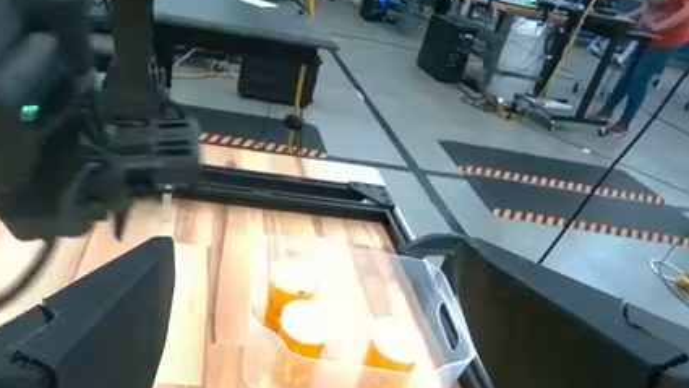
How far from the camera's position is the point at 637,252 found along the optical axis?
9.498ft

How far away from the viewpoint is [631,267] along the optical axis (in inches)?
108.35

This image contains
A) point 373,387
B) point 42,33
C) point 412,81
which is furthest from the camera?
point 412,81

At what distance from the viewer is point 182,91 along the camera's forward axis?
127.07 inches

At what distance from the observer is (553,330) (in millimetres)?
82

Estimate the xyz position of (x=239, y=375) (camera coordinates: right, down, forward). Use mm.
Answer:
(-96, 164, 474)

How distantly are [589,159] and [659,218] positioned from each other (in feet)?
2.448

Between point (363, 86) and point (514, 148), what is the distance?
1.258 meters

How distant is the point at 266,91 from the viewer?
3360 mm

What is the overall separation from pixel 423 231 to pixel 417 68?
3.117 metres

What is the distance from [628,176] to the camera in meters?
3.919

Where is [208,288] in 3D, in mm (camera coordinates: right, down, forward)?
(-148, 102, 560)

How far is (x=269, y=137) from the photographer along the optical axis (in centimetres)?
292.7

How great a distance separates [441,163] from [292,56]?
231.4 centimetres

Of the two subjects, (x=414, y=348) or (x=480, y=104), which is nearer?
(x=414, y=348)

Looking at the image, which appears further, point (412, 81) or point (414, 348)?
point (412, 81)

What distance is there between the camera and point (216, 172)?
0.742 m

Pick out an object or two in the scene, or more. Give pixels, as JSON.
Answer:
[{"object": "person", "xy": [665, 4]}]
